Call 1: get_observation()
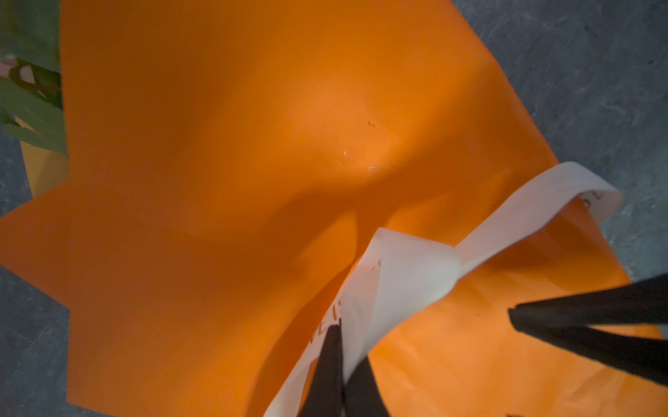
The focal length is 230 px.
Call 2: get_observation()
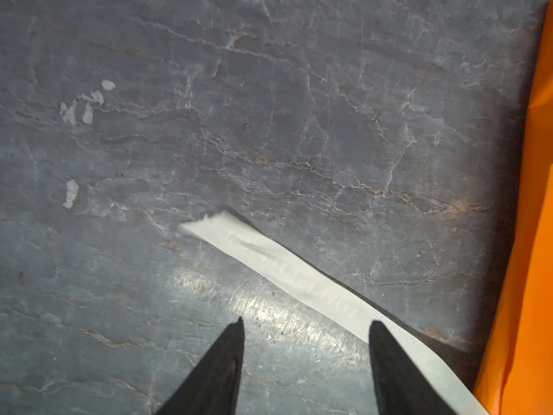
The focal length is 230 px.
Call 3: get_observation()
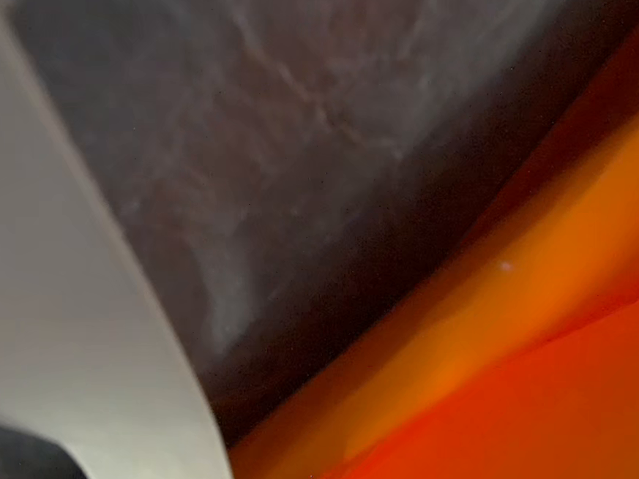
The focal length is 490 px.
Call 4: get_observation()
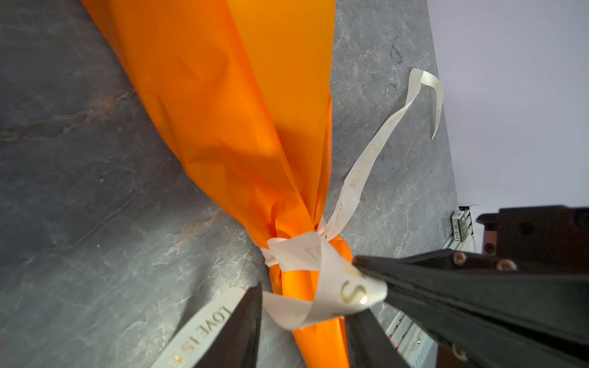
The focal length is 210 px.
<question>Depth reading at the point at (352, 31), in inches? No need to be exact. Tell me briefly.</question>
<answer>Roughly 13 in from the viewpoint.</answer>
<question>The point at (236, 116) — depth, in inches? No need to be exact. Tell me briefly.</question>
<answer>Maybe 5 in.</answer>
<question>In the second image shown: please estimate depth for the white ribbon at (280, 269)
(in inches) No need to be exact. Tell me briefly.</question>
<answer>Roughly 7 in.</answer>
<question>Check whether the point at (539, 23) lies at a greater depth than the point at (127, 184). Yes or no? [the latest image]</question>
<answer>Yes.</answer>
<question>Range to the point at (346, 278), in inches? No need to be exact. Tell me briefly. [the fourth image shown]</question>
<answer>Looks like 3 in.</answer>
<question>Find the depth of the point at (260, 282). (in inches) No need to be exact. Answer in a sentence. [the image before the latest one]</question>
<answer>It's roughly 3 in from the lens.</answer>
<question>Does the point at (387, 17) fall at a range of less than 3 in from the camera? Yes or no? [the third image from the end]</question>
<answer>No.</answer>
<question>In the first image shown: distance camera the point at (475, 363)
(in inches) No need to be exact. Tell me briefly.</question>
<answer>Somewhere near 5 in.</answer>
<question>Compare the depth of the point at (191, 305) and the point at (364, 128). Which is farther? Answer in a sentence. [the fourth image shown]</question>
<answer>It would be the point at (364, 128).</answer>
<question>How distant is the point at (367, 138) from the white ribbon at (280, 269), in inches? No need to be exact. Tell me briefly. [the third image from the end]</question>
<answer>Straight line: 4 in.</answer>
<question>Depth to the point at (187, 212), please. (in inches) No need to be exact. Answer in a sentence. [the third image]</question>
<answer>The camera is 2 in from the point at (187, 212).</answer>
